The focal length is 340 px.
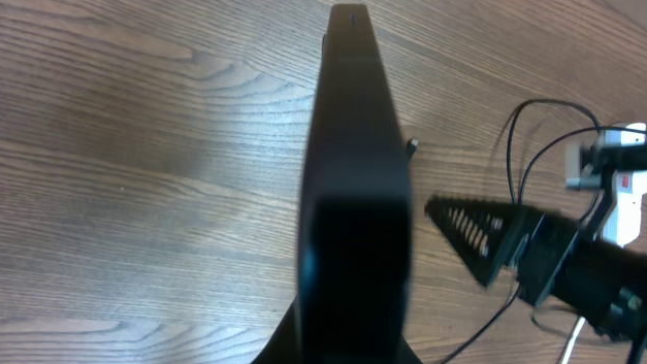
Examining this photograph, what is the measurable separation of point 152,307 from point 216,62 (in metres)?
0.262

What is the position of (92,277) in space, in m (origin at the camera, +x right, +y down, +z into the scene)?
(-0.226, 0.094, 0.327)

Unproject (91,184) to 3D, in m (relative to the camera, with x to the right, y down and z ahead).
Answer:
(-0.217, 0.002, 0.312)

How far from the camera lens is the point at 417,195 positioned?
1.427ft

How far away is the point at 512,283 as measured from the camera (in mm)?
527

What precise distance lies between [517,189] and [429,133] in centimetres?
18.2

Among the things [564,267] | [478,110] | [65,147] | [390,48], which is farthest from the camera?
[478,110]

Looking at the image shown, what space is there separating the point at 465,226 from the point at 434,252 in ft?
0.712

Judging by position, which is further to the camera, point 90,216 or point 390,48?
point 390,48

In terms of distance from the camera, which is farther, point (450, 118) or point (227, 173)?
point (450, 118)

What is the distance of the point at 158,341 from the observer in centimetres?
36.0

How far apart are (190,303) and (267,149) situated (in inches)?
7.40

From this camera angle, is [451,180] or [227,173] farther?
[451,180]

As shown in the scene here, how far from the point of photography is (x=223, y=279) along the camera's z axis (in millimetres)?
371

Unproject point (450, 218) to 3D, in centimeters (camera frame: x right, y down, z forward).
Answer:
(10.3, 2.9, 27.0)

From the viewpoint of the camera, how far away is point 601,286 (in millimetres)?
223

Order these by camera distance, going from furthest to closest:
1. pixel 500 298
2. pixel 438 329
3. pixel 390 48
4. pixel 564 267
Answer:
1. pixel 500 298
2. pixel 438 329
3. pixel 390 48
4. pixel 564 267

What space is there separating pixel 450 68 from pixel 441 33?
0.044 m

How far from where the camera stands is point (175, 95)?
1.055 feet

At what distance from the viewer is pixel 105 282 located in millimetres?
332

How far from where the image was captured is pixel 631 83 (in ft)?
1.742

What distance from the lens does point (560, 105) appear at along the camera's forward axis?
490 millimetres

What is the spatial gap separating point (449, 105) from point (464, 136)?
0.049m
